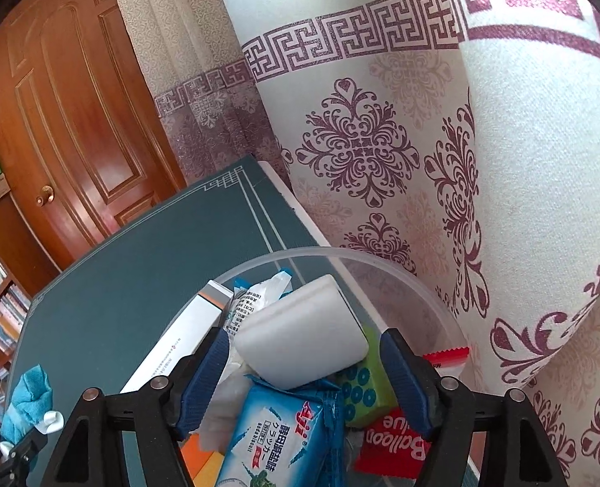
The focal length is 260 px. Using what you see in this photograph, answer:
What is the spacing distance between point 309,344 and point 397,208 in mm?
204

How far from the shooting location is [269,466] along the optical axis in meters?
0.082

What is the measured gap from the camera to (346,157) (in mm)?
259

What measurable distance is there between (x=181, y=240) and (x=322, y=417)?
1.083ft

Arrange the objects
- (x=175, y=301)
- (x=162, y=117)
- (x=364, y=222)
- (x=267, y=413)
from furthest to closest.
(x=162, y=117), (x=364, y=222), (x=175, y=301), (x=267, y=413)

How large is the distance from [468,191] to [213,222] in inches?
12.78

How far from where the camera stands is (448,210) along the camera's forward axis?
174 mm

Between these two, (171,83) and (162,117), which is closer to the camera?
(171,83)

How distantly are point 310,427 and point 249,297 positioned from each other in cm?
9.2

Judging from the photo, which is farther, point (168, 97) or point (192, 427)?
point (168, 97)

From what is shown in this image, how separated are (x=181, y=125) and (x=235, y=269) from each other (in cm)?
38.0

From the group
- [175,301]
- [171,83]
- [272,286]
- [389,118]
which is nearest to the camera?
[272,286]

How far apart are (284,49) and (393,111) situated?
11.7cm

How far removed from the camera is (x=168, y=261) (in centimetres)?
32.5

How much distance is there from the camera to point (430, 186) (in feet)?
0.631

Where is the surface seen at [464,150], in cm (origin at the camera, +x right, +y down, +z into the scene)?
(9.9, -5.9, 12.6)

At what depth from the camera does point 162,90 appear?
1.235ft

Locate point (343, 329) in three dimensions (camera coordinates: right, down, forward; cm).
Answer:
(2.0, 4.0, 11.6)

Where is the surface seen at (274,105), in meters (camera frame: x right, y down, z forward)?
(-0.027, -0.149, 0.247)

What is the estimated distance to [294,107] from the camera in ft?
0.779

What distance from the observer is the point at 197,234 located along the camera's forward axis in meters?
0.352

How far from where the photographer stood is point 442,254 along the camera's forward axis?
202 mm

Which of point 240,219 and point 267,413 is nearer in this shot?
point 267,413
